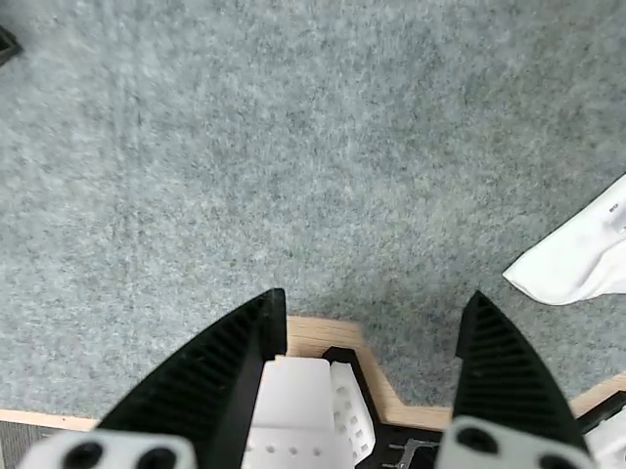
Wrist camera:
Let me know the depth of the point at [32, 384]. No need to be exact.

0.26 meters.

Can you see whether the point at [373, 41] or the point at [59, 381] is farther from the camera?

The point at [59, 381].

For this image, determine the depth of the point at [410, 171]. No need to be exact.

0.20 meters.

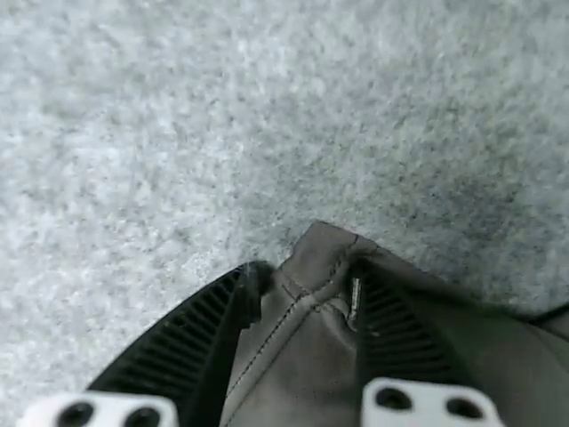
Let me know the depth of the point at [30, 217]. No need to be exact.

0.11 meters.

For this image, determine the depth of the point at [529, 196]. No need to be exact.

0.11 meters.

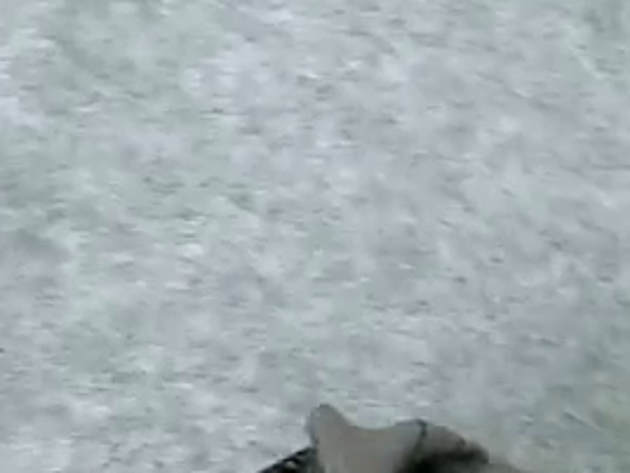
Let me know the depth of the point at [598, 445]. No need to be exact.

0.28 meters.

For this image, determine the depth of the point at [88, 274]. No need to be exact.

0.29 meters.

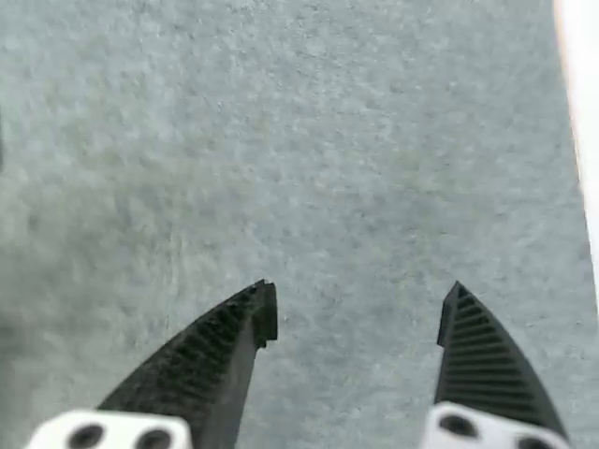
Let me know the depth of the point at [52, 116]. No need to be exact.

0.30 meters.

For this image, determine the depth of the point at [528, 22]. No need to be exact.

0.43 meters.

